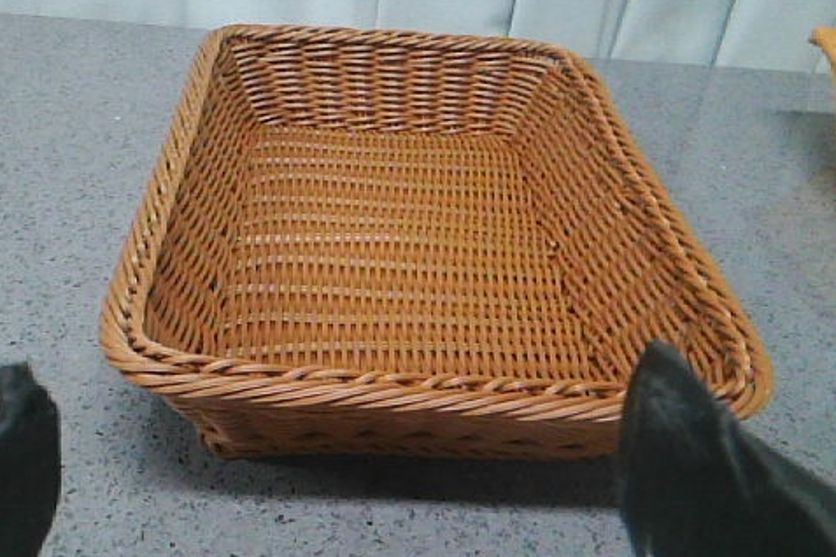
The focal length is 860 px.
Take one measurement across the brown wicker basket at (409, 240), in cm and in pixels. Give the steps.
Physical size ≈ 24.0 cm
Edges: (129, 239), (699, 243)
Size in the image = √((699 - 129)² + (243 - 239)²) = 570 px
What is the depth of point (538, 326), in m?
0.41
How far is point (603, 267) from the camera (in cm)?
40.9
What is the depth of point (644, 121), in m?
0.64
